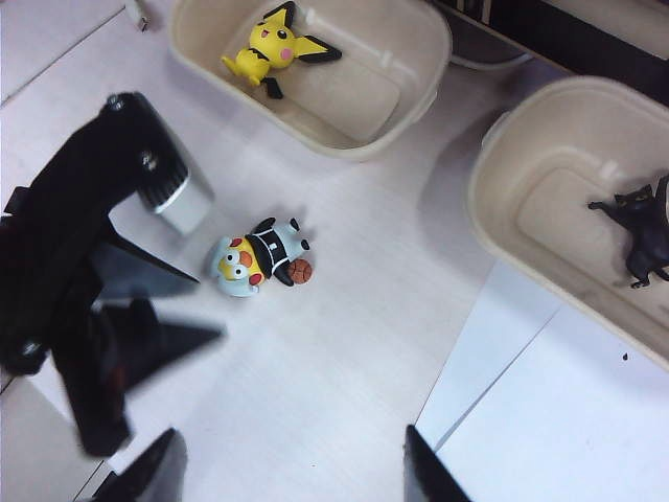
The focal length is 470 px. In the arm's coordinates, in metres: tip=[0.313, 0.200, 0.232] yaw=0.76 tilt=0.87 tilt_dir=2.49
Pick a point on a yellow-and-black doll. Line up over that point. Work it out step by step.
Yellow-and-black doll: pixel (270, 47)
Spot straight below the gripper: (388, 413)
Error right in the picture ≈ -0.079 m
Error up in the picture ≈ 0.241 m
Picture right, in the arm's axes = (cos(yaw), sin(yaw)) = (cos(0.76), sin(0.76)) = (0.725, 0.689)
Picture up, in the arm's axes = (-sin(yaw), cos(yaw)) = (-0.689, 0.725)
Move = error right × picture right + error up × picture up = -0.079 × (0.725, 0.689) + 0.241 × (-0.689, 0.725) = (-0.223, 0.120) m
Target = tip + move = (0.313, 0.200) + (-0.223, 0.120) = (0.090, 0.320) m
Distance to move = √((-0.223)² + 0.120²) = 0.253 m
Lined up already (within 0.02 m)? 0.253 ≥ 0.02, so no
